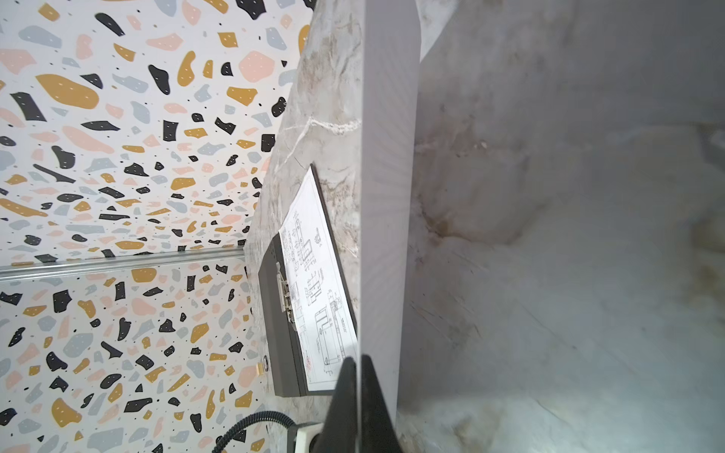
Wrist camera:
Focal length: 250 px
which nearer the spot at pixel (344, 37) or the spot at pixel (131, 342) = The spot at pixel (344, 37)
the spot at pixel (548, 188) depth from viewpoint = 13.9cm
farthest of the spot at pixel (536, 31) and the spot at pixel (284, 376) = The spot at pixel (284, 376)
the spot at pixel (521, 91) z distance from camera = 14.9cm
